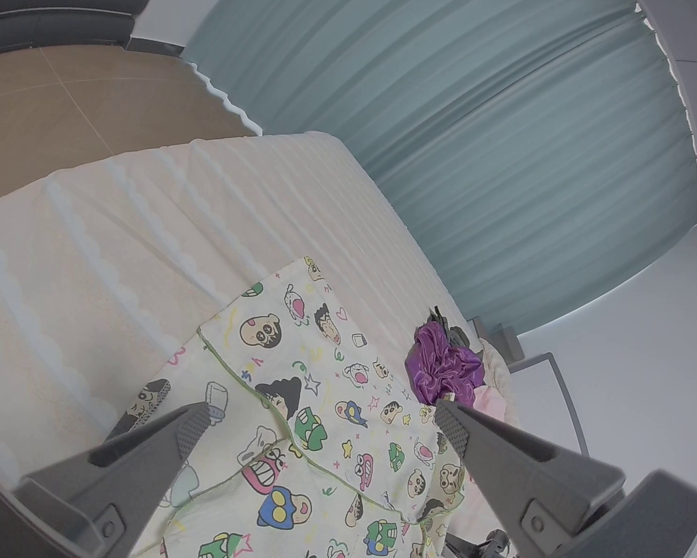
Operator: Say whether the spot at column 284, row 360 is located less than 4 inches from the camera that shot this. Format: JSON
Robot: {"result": false}
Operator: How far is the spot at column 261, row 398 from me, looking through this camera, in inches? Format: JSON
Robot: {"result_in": 8.0}
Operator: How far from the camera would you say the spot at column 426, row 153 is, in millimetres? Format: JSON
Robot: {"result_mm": 1278}
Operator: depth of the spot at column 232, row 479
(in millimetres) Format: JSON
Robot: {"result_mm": 144}
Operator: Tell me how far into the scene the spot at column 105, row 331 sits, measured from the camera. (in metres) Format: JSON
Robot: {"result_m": 0.126}
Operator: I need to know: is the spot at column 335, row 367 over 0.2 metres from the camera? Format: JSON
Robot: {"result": true}
